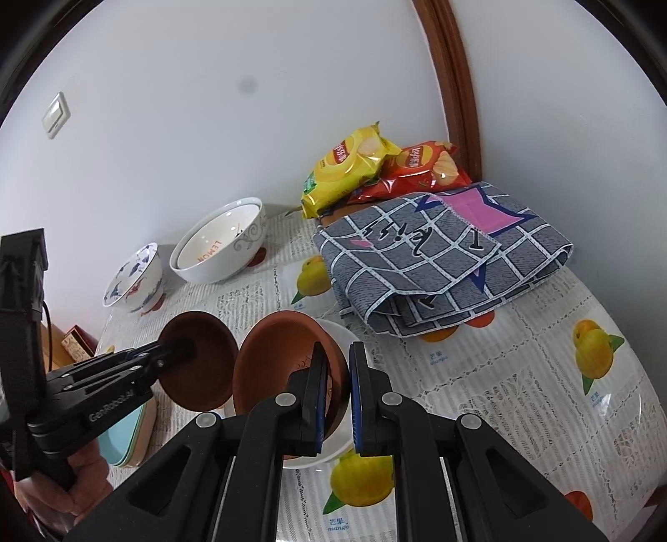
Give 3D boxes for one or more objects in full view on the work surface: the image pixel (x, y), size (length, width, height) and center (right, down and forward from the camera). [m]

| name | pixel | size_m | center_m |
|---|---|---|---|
| gray checkered cloth | [415, 264] | [0.258, 0.167, 0.065] | [0.118, -0.030, 0.260] |

